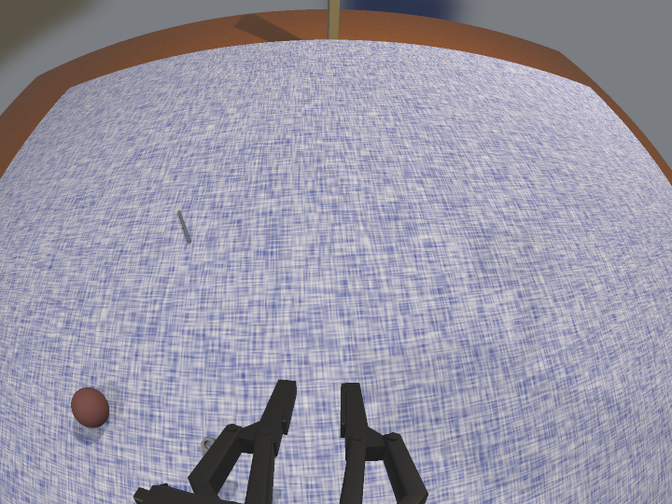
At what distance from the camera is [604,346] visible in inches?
10.53

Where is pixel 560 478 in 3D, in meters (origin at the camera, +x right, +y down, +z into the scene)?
(0.225, 0.227, 0.195)

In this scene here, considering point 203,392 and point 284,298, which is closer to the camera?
point 203,392

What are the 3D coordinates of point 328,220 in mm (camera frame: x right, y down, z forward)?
(-9, -35, 345)

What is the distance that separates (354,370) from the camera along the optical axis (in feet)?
0.856

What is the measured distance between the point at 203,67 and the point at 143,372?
62.2cm

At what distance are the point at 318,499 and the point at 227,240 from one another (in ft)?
0.893

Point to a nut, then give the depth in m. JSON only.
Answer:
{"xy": [204, 442], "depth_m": 0.214}

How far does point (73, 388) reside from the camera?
0.223 meters

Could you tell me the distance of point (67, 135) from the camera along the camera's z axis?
17.71 inches

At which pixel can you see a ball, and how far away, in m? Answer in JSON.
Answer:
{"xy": [90, 407], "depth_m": 0.189}

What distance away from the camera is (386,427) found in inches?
9.23

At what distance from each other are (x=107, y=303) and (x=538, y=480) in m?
0.483

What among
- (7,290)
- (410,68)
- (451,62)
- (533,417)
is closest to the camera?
(533,417)

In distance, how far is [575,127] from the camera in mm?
523

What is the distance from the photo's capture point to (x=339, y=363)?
264 millimetres

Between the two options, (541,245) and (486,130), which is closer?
(541,245)

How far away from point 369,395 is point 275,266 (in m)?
0.155

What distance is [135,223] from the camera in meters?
0.335
